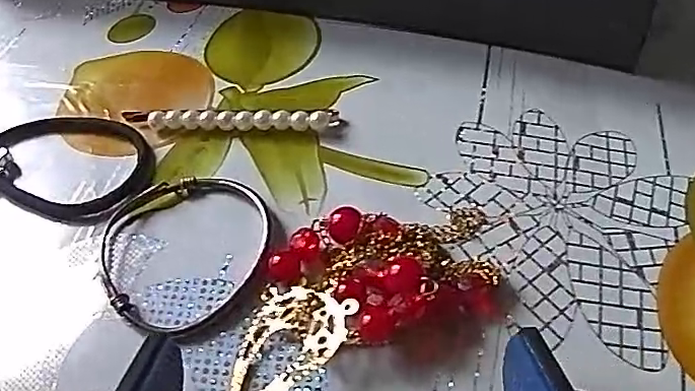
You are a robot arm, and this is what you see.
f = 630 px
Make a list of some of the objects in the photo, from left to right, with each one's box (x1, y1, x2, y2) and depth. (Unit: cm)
1. black cord bracelet: [99, 178, 276, 338], 16.8 cm
2. white pearl hair clip: [124, 109, 345, 133], 18.4 cm

